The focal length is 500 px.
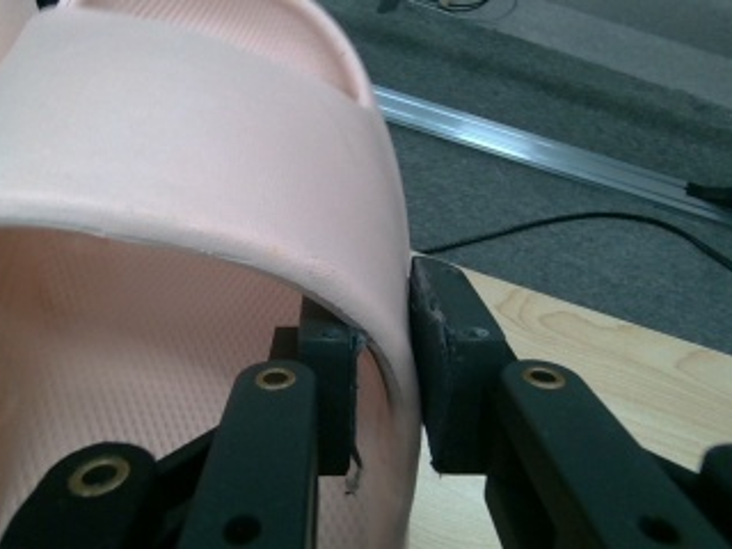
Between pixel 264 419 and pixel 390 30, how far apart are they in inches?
55.56

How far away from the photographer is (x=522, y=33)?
4.470 feet

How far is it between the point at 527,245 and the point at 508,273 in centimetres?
8.3

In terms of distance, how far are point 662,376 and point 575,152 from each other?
39.87 inches

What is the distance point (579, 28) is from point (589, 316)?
1.331 m

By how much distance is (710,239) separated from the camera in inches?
46.21

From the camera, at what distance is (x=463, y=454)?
0.081 meters

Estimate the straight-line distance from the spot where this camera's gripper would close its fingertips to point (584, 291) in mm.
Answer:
1080

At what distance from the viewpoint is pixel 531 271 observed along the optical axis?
1.094m

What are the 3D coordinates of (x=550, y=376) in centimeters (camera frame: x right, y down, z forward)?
(2.7, 1.5, 7.4)

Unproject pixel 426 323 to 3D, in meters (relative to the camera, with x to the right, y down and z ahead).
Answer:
(0.010, 0.009, 0.088)

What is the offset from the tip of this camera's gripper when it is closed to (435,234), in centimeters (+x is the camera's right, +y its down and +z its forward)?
(14.9, -9.6, 99.1)

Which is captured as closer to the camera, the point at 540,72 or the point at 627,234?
the point at 627,234

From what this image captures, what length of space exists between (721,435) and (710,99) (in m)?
1.344

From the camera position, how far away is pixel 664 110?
4.311 feet

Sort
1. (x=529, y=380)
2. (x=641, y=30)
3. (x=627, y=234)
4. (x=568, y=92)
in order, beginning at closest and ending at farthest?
1. (x=529, y=380)
2. (x=627, y=234)
3. (x=568, y=92)
4. (x=641, y=30)

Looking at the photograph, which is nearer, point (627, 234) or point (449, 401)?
point (449, 401)

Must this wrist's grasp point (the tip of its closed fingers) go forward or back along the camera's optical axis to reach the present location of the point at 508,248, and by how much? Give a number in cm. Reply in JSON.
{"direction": "forward", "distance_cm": 99.7}

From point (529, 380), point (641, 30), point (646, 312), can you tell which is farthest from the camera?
point (641, 30)

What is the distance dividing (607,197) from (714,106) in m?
0.456

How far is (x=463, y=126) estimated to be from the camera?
1.220 m

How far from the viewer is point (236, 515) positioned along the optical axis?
0.161 ft

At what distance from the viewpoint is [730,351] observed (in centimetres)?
107.5

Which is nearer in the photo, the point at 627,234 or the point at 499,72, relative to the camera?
the point at 627,234

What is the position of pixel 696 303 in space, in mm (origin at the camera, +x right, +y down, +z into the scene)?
(713, 62, 1108)

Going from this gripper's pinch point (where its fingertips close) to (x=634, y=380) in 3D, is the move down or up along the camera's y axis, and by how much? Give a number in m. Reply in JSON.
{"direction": "down", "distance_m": 0.062}

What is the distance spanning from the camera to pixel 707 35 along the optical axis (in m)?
1.347
